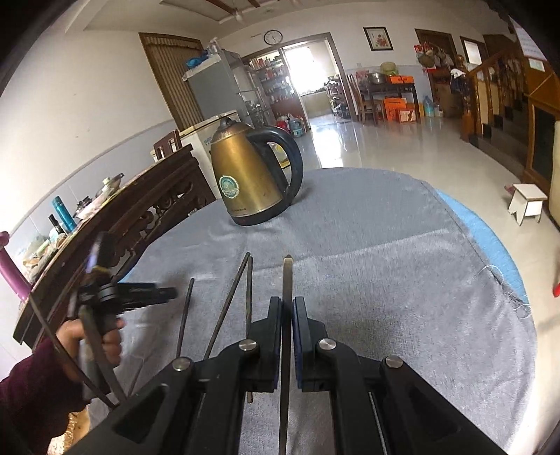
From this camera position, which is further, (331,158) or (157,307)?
(331,158)

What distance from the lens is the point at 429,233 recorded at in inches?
11.07

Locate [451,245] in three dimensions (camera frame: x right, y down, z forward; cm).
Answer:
(25.0, -0.2, 25.0)

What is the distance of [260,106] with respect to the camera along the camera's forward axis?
295.8 cm

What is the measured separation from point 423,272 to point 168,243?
60.2 centimetres

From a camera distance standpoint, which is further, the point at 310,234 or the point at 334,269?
the point at 310,234

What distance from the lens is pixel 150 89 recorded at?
5.046 ft

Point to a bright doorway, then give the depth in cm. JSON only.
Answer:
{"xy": [308, 70], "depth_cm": 333.5}

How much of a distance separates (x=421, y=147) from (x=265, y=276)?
2619 millimetres

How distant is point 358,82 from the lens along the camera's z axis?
9.777ft

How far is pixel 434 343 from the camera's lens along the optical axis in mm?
171

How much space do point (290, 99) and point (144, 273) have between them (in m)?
4.389

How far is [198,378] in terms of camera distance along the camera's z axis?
6.2 cm

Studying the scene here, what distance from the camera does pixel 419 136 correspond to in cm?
222.8

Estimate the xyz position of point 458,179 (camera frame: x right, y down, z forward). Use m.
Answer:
(1.503, -0.577, 1.327)

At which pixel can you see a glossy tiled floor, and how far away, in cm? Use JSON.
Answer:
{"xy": [403, 140], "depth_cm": 225.1}

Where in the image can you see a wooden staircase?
[497, 95]

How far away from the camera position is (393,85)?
247.7cm

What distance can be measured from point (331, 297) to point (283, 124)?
4.074 m

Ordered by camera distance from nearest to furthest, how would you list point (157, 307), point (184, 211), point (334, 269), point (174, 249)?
point (334, 269)
point (157, 307)
point (174, 249)
point (184, 211)
